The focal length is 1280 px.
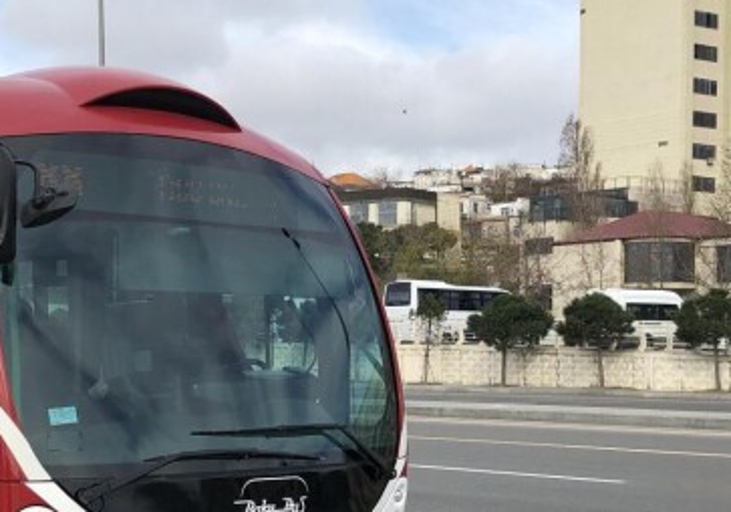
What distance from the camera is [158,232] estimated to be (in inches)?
227

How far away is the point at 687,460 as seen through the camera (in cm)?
1667

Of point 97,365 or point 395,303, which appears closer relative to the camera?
point 97,365

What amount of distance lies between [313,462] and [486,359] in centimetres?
3669

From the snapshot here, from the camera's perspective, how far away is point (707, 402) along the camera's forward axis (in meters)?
32.0

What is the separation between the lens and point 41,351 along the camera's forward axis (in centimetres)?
528

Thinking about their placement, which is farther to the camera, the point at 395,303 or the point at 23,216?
the point at 395,303

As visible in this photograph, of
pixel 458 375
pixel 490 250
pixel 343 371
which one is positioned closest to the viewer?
pixel 343 371

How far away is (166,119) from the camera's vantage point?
6.07 meters

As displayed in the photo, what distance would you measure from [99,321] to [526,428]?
17335 mm

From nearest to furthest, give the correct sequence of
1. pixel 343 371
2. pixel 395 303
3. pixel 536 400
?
pixel 343 371 → pixel 536 400 → pixel 395 303

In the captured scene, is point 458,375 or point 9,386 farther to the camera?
point 458,375

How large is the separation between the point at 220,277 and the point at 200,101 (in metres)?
0.90

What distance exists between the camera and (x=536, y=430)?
21.7 metres

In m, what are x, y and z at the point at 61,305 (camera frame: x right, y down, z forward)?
(-1.29, 0.21, 5.39)

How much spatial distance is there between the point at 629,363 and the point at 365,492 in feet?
108

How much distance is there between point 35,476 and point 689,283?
71449mm

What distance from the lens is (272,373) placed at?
5.92 meters

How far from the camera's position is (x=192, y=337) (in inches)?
224

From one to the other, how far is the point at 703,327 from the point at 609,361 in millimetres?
3538

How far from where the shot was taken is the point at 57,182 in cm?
554

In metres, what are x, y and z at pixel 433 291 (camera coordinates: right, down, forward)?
(2.89, 1.51, 54.43)

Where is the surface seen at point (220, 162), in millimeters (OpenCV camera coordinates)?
(-692, -444, 6122)
